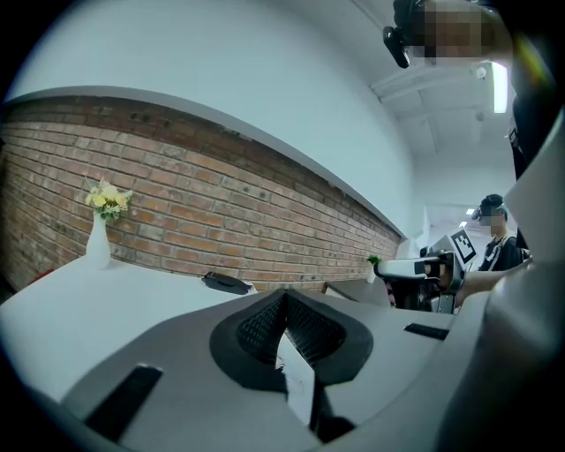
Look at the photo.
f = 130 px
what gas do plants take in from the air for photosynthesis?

carbon dioxide

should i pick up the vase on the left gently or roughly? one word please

gently

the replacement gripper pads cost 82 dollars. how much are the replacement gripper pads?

they cost 82 dollars.

Tell me how much more distant point x=371, y=192 is than point x=175, y=157.

46.8 cm

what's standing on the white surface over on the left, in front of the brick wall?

it's a white vase with yellow and white flowers in it.

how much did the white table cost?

i can't tell what the table cost from a photo.

Compute the depth of point x=163, y=267 in camera coordinates.

44.7 cm

